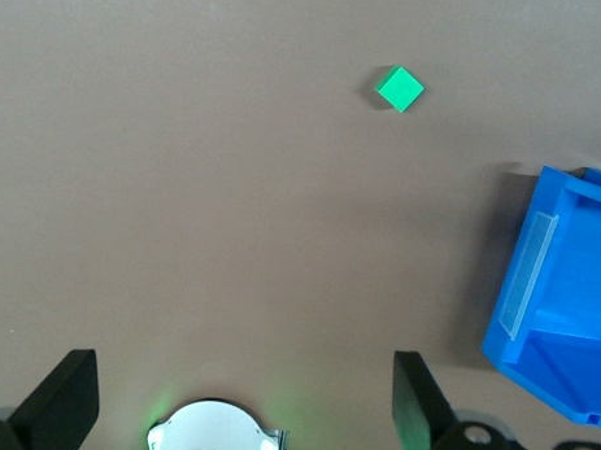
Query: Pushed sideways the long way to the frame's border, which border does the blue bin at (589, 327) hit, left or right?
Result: left
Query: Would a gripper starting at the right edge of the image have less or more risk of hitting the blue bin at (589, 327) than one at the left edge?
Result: more
